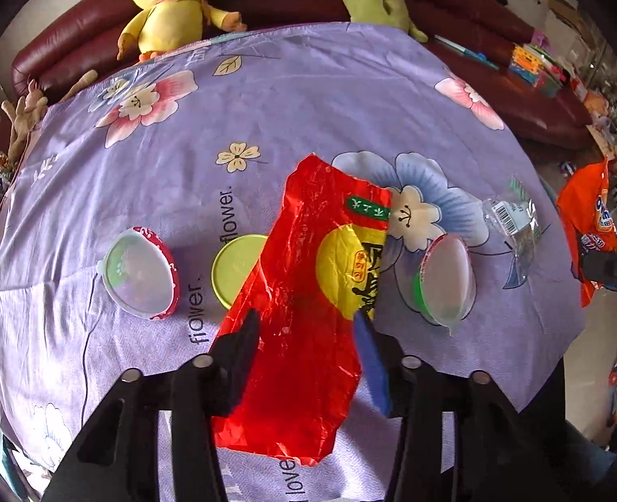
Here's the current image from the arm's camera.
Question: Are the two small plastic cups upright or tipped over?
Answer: Both cups look tipped onto their sides.

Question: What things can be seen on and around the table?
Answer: There is a red food packet, two small plastic cups, a round yellow-green lid, a clear plastic wrapper, a flowered cloth, soft toys and a dark red sofa.

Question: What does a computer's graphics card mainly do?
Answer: It produces the images that are shown on the screen.

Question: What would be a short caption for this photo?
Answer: Gripper reaching toward a red packet on a flowered cloth

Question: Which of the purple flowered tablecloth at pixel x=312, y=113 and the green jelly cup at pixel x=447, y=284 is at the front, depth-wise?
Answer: the green jelly cup

